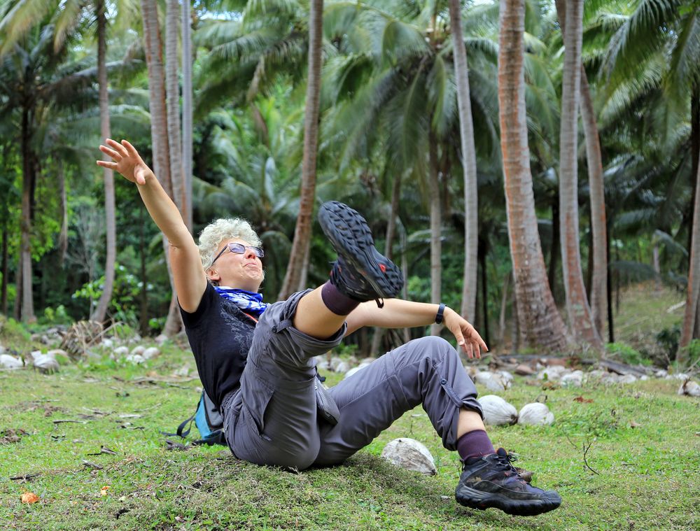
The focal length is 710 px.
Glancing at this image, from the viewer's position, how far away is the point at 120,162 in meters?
2.86

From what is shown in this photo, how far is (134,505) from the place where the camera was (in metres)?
2.82

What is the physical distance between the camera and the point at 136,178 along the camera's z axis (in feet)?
9.29

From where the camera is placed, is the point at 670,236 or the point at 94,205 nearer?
the point at 670,236

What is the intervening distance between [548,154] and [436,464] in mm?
18186

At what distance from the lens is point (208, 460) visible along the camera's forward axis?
3252 mm

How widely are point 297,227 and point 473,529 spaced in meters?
11.0

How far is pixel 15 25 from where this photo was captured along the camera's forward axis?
16547 mm

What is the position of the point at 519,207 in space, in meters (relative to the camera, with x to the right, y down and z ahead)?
(2.25, -0.77, 9.48)

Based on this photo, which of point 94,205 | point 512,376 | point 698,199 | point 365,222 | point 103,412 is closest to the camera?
point 365,222

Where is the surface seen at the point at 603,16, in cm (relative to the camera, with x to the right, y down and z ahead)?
(623, -611, 1753)

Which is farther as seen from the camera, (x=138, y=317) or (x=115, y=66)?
(x=138, y=317)

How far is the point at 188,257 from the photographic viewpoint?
9.98ft

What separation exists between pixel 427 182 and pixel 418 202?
709 cm

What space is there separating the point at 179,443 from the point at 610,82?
11976 mm

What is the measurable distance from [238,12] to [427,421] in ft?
66.5

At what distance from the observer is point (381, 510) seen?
287 cm

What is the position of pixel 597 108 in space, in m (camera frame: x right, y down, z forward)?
(6.08, -3.85, 17.55)

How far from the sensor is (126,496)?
116 inches

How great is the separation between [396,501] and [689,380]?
4756mm

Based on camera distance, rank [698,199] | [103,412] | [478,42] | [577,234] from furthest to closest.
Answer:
1. [478,42]
2. [698,199]
3. [577,234]
4. [103,412]

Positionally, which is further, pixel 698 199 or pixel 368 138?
pixel 368 138

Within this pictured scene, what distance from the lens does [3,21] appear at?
56.4ft
